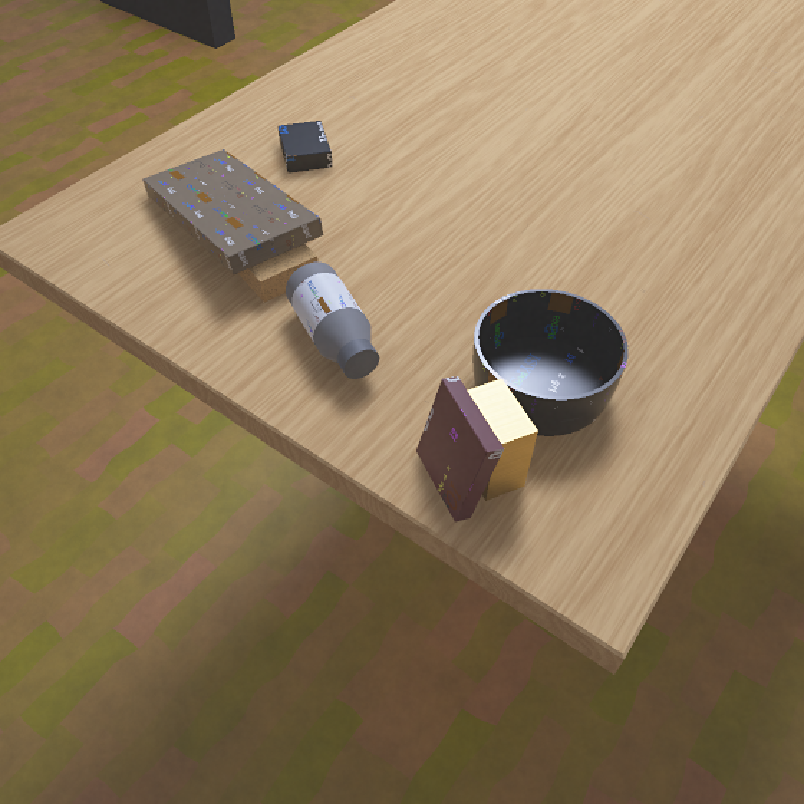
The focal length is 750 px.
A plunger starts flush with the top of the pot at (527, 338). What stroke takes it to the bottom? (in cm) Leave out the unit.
4.7
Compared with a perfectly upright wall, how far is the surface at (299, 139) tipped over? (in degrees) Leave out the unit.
90
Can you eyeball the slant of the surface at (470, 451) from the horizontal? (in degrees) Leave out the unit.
77
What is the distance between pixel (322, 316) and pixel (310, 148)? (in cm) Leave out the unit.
27.1
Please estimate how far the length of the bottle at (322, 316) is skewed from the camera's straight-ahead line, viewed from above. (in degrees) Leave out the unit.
27
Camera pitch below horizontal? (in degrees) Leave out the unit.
51
